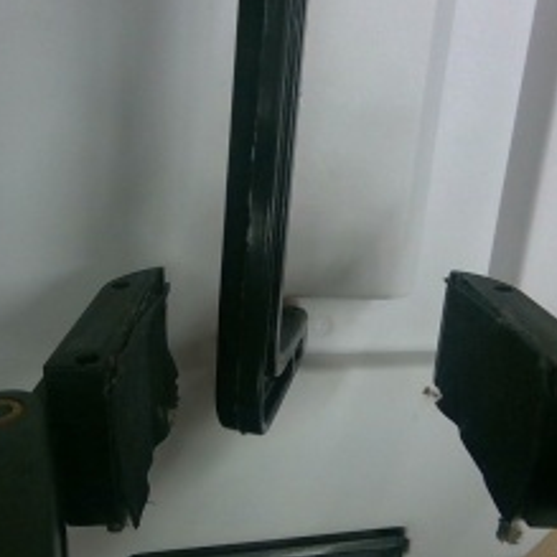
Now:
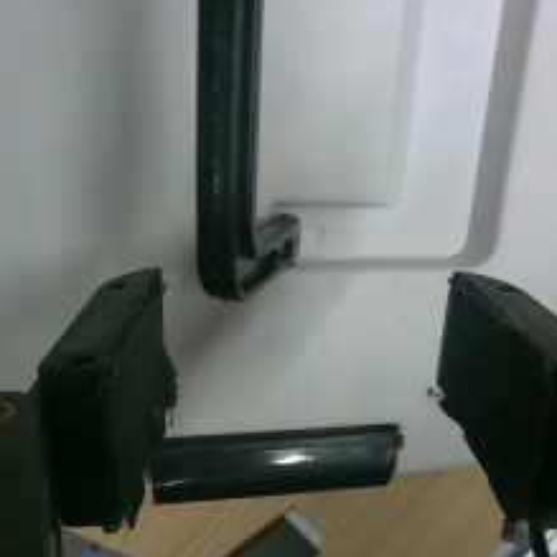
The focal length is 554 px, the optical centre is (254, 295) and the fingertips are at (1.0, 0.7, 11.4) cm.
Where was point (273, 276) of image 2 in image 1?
[287, 385]
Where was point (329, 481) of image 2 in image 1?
out of view
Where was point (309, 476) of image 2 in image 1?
out of view
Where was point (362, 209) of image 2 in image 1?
[374, 301]
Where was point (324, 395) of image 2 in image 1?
[323, 499]
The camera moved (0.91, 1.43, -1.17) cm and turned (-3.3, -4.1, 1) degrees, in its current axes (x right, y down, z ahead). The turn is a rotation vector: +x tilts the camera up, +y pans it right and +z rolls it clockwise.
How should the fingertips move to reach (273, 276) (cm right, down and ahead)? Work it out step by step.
In image 1: (287, 385)
Lens distortion: small
With the camera's turn undone = (287, 385) rotated by (3.3, 4.1, -1) degrees = (328, 352)
Parallax in y = 352 - 276 = 76 px
Pixels from centre = 352 - 295 = 57 px
Depth = (focal length × move down - pixels from centre × move ahead) / parallax = (554 × 1.43 - 57 × (-1.17)) / 76 = (792.22 - (-66.69)) / 76 = 858.91 / 76 = 11.3 cm
Right of the camera = (x - centre x) × depth / focal length = (273 - 254) × 11.3 / 554 = 0.4 cm
Down from the camera = (y - centre y) × depth / focal length = (276 - 295) × 11.3 / 554 = -0.4 cm
Offset = (right, down, depth) - fingertips = (0.4, -0.4, 11.3) - (1.0, 0.7, 11.4) = (-0.6, -1.1, -0.1) cm
Between the fingers? maybe
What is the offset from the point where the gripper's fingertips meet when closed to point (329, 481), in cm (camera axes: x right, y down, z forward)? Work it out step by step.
In image 1: out of view, so can't triangulate
Depth ≈ 14.8 cm
Right of the camera = (x - centre x) × depth / focal length = (329 - 254) × 14.8 / 554 = 2.0 cm
Down from the camera = (y - centre y) × depth / focal length = (481 - 295) × 14.8 / 554 = 5.0 cm
Offset = (right, down, depth) - fingertips = (2.0, 5.0, 14.8) - (1.0, 0.7, 11.4) = (1.0, 4.3, 3.4) cm
Between the fingers? no
